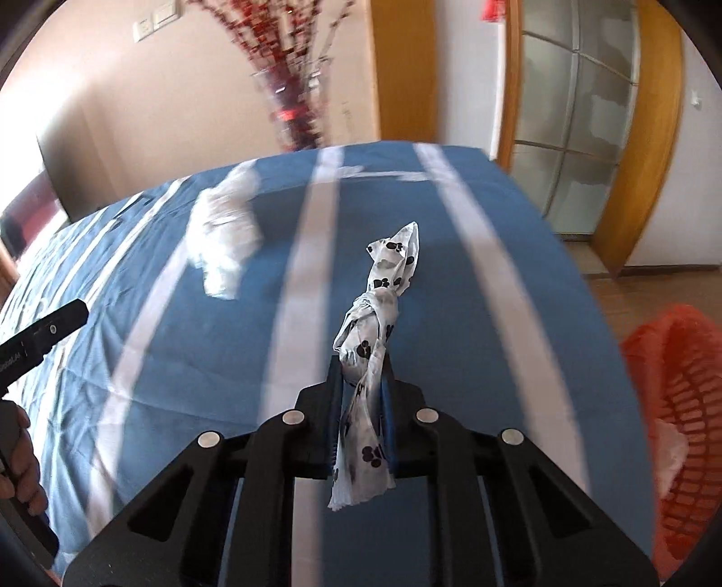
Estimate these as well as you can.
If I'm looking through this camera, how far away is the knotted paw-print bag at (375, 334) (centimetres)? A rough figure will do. 12 centimetres
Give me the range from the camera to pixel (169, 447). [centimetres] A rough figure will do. 11 centimetres
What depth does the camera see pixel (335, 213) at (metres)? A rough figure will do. 0.24 metres
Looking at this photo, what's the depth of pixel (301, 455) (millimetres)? 65 millimetres
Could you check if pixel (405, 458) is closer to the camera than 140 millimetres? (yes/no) yes
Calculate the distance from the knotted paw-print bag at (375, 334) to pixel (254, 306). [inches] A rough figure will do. 4 inches
